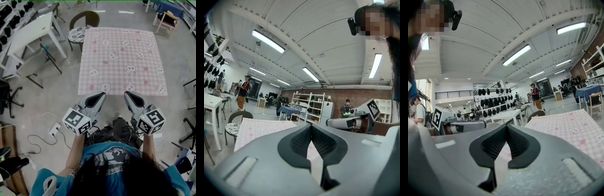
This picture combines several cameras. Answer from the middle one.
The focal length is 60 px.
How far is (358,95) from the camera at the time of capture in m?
2.190

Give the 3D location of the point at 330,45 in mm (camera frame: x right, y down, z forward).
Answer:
(760, -1534, 1175)

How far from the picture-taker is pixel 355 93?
2.338 metres

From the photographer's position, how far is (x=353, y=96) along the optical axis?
240.2 centimetres

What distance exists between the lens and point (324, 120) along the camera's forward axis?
272.3 centimetres

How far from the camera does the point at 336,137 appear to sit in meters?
0.072

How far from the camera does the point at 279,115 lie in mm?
3125

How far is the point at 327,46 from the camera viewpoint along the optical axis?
4.026 feet

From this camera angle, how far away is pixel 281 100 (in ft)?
10.521

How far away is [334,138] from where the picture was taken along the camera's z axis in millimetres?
72
